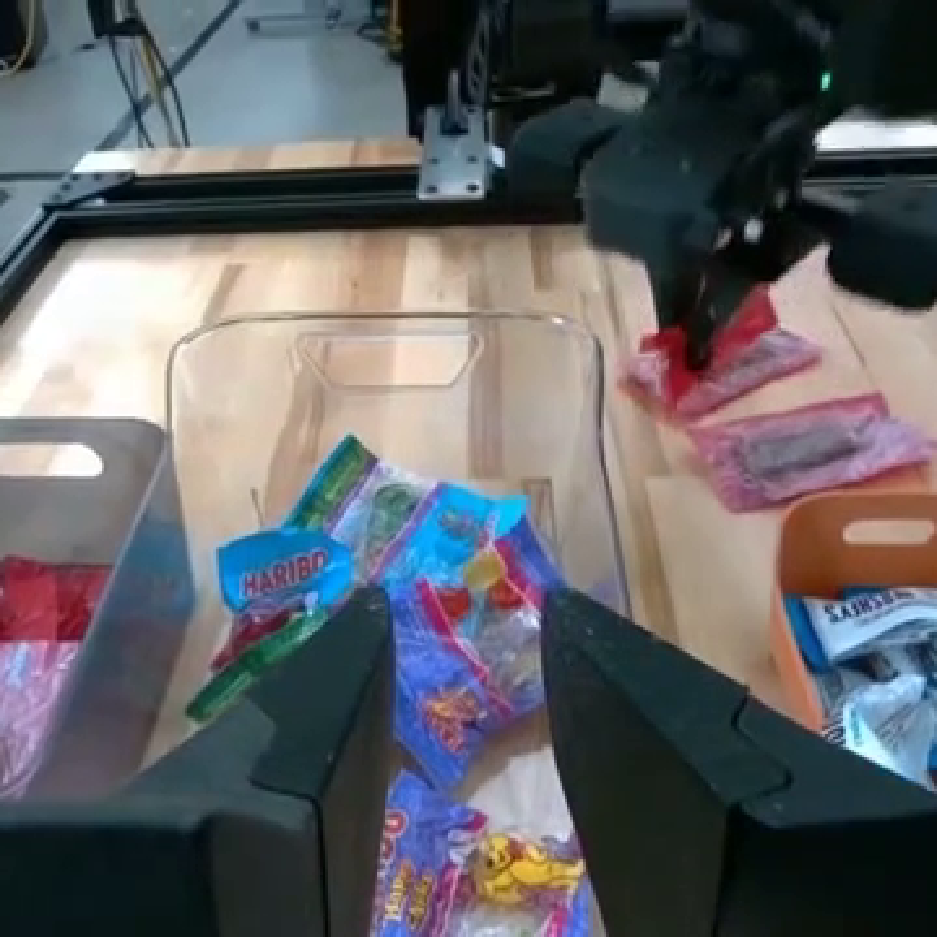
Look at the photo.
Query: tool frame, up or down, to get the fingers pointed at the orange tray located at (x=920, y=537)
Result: down
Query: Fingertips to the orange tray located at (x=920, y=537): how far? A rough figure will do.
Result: 29 centimetres
